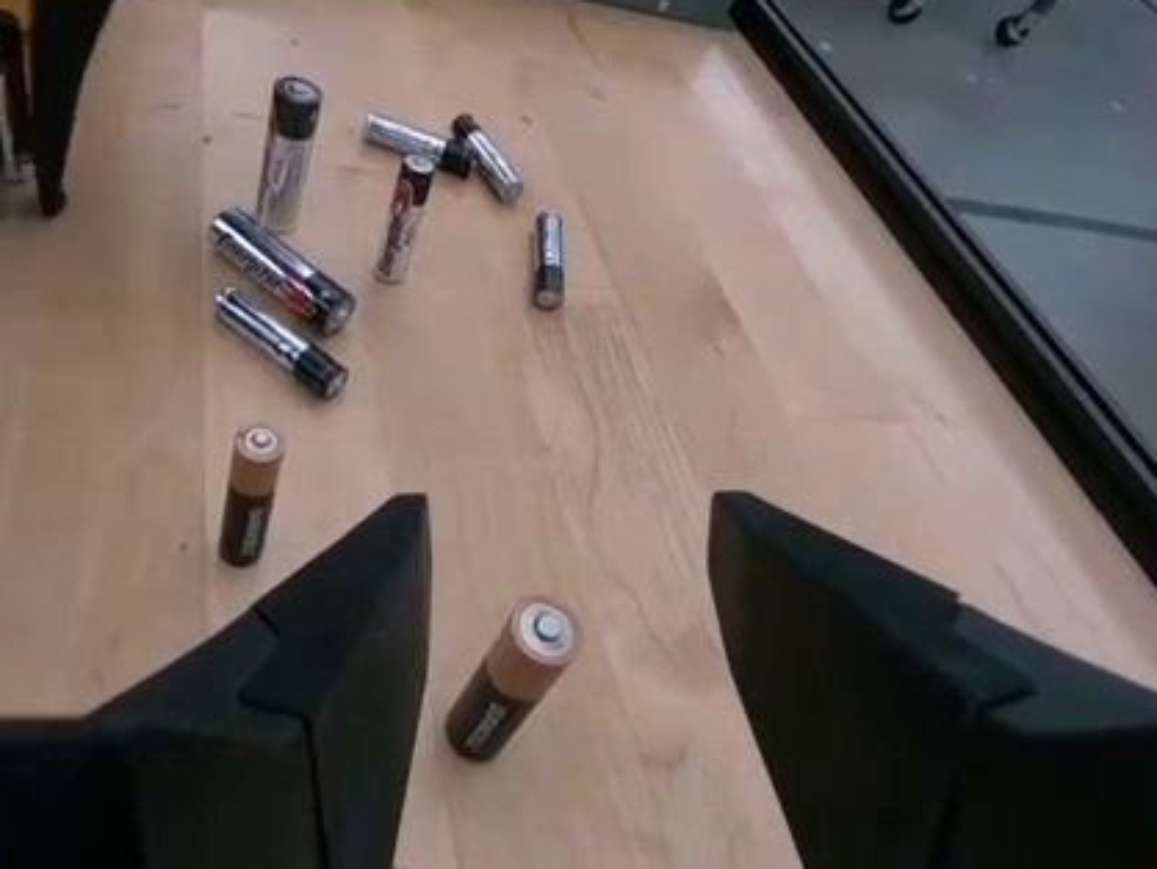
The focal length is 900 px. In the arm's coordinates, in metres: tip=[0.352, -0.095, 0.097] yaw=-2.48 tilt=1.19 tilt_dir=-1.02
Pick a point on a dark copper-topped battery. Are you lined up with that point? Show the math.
Dark copper-topped battery: at (507, 676)
Spot straight below the gripper: (392, 836)
Gap right in the picture ≈ 0.013 m
Gap up in the picture ≈ 0.017 m
Picture right, in the arm's axes = (cos(yaw), sin(yaw)) = (cos(-2.48), sin(-2.48)) = (-0.789, -0.614)
Picture up, in the arm's axes = (-sin(yaw), cos(yaw)) = (0.614, -0.789)
Move = gap right × picture right + gap up × picture up = 0.013 × (-0.789, -0.614) + 0.017 × (0.614, -0.789) = (0.000, -0.021) m
Target = tip + move = (0.352, -0.095) + (0.000, -0.021) = (0.352, -0.116) m
Distance to move = √(0.000² + (-0.021)²) = 0.021 m
Lined up (within 0.02 m)? 0.021 ≥ 0.02, so no
